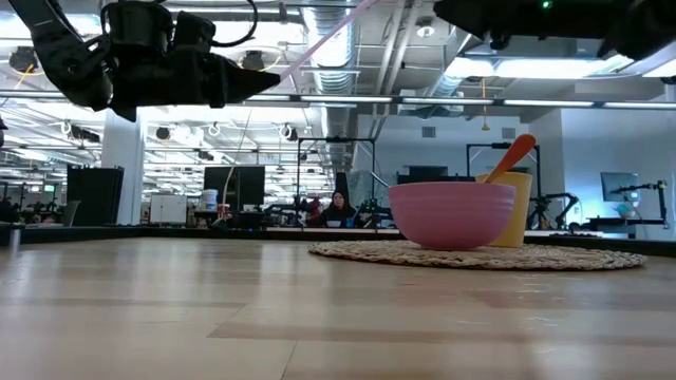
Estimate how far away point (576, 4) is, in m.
0.384
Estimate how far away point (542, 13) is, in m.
0.401
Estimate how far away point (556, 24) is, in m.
0.402
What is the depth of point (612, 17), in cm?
37.5
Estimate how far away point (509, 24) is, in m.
0.419
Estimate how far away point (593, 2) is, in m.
0.378
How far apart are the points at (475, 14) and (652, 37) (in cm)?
18.8
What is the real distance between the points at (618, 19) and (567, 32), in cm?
4.7
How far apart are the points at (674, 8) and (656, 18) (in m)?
0.015
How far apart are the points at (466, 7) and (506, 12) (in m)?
0.076
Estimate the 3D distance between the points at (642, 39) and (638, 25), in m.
0.016
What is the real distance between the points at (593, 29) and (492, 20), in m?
0.115
